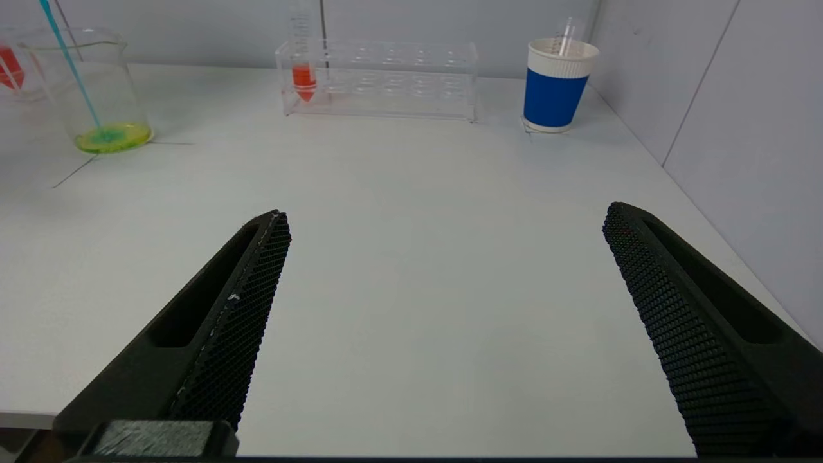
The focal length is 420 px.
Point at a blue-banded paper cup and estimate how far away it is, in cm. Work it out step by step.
Pixel: (558, 72)
Edges: (557, 132), (563, 56)
Apparent size = sqrt((563 - 557)**2 + (132 - 56)**2) = 76 px
Actual size ~ 8.9 cm
Depth = focal length * actual size / apparent size = 420 * 8.9 / 76 = 49.2 cm
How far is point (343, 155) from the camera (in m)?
0.441
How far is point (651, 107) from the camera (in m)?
0.475
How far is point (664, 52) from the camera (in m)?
0.450
